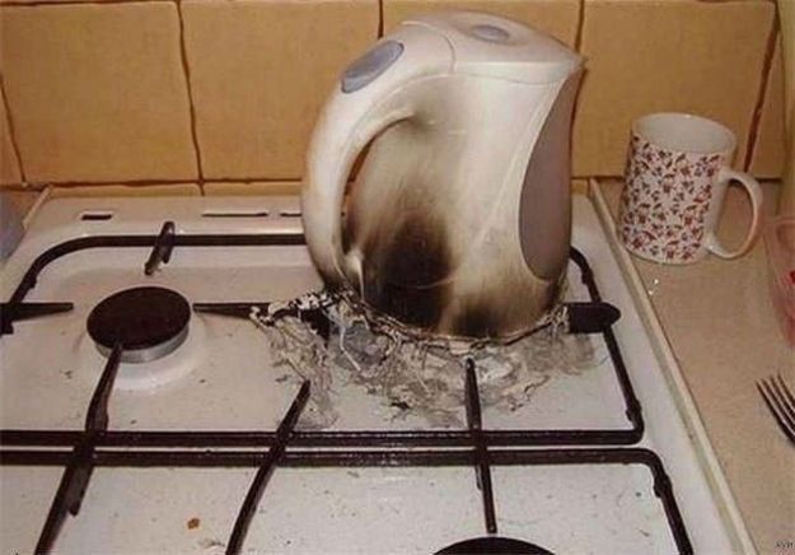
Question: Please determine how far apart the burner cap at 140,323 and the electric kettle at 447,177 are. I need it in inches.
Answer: approx. 9.8 inches

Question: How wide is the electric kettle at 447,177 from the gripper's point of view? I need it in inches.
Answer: approx. 8.2 inches

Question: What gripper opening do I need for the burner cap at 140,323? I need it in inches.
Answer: approx. 2.8 inches

